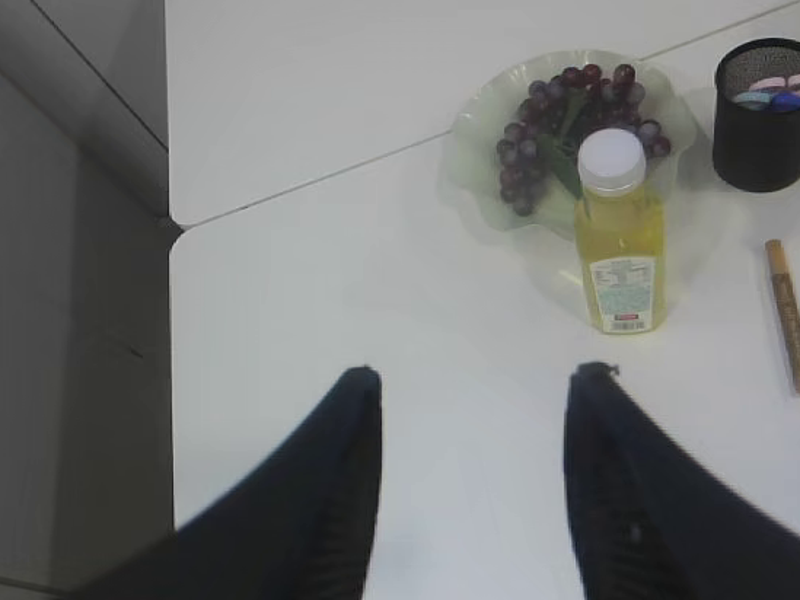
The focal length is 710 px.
1. Does hugging the left side of the frame give less or more clearance from the pen holder at (759, 144) than hugging the right side?
Options: more | less
more
2. A vertical line starts at the photo's centre and slides sideways. To reach a side edge without ever crossing the bottle at (621, 214), which way should it slide, right or left?
Options: left | right
left
